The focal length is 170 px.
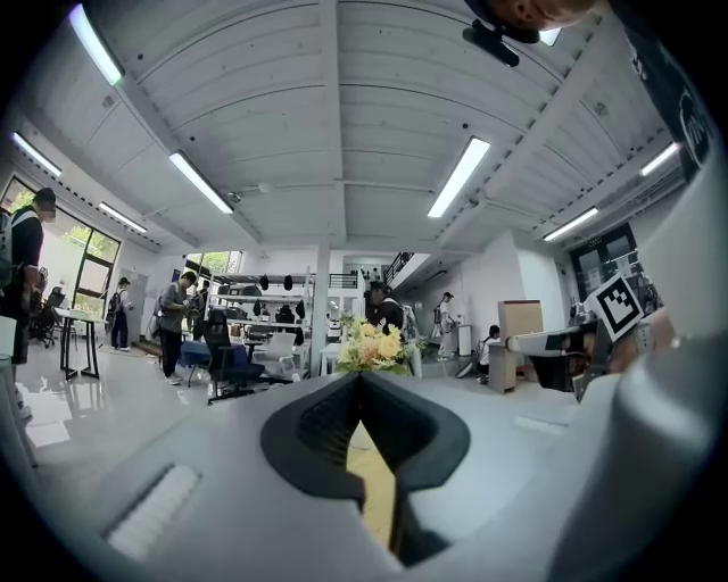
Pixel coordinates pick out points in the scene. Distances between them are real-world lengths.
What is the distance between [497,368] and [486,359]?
1.789ft

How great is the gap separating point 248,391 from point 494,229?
16.694ft

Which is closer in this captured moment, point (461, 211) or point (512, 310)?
point (512, 310)

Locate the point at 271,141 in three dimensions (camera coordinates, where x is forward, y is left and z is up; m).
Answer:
(1.413, 0.975, 1.612)

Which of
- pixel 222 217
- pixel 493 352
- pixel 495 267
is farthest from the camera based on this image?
pixel 495 267

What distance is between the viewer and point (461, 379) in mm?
2785

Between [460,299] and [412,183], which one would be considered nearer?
[412,183]

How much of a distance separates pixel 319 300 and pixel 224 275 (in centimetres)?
181.9

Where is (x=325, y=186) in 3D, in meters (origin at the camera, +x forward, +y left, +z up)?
(2.188, 0.481, 1.423)

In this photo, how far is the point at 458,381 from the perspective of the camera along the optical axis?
2.683 meters

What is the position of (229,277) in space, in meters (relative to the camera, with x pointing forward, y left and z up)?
(2.712, 2.411, 0.180)

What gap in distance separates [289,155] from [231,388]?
284.0 cm

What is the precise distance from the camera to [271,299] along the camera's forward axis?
268.0 cm

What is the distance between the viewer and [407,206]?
2582 millimetres

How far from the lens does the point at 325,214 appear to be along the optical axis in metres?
2.811

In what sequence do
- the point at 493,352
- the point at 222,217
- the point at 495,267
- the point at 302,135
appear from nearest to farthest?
the point at 302,135 → the point at 493,352 → the point at 222,217 → the point at 495,267

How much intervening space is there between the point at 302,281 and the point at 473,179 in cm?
312.0

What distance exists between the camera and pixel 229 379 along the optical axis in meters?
1.421

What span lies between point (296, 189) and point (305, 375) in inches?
117.51

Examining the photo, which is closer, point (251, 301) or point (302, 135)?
point (302, 135)

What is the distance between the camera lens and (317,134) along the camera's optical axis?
4.636ft

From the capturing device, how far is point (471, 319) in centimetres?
393.9

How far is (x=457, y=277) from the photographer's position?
15.001 feet
